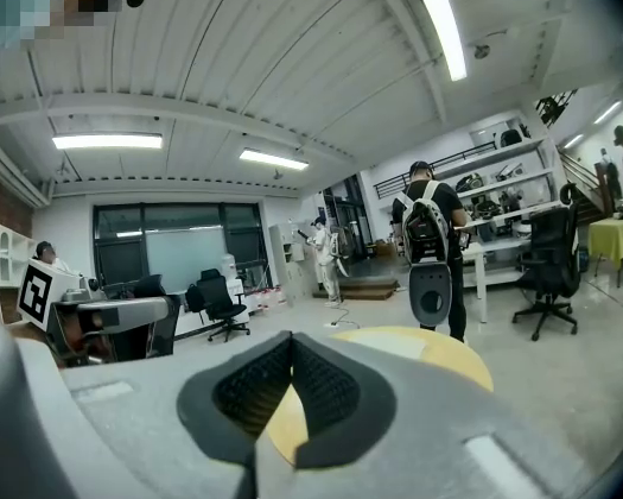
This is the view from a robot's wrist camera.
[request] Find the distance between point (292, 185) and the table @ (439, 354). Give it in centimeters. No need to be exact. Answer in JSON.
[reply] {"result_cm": 473}
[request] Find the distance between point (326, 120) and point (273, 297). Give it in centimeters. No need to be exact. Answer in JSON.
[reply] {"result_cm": 338}
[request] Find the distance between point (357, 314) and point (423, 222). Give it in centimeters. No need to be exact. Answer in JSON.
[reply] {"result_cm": 195}
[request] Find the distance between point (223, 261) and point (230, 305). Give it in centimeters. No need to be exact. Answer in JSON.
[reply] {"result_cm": 85}
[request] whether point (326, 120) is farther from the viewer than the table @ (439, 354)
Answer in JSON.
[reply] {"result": true}
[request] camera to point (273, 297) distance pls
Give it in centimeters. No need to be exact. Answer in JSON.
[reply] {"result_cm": 365}
